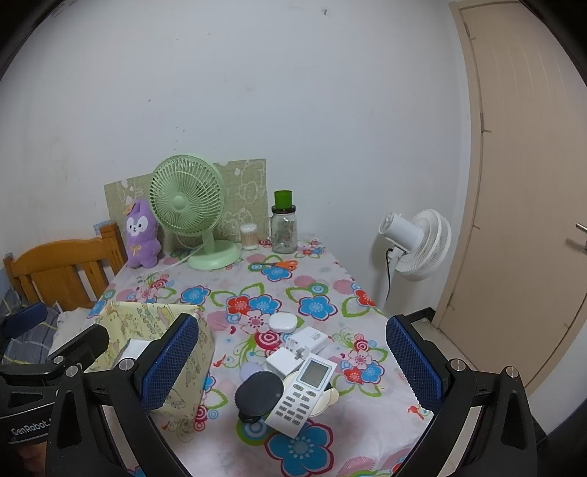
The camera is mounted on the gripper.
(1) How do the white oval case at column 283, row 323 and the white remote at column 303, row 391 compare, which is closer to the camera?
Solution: the white remote
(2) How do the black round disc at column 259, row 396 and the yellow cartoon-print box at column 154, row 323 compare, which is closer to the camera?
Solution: the black round disc
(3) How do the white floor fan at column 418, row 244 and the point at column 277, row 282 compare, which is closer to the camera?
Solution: the point at column 277, row 282
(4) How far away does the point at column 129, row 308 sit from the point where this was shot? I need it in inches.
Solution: 12.3 inches
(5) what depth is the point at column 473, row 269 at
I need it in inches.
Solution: 36.9 inches
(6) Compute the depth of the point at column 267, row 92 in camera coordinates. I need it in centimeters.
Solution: 59.9 centimeters
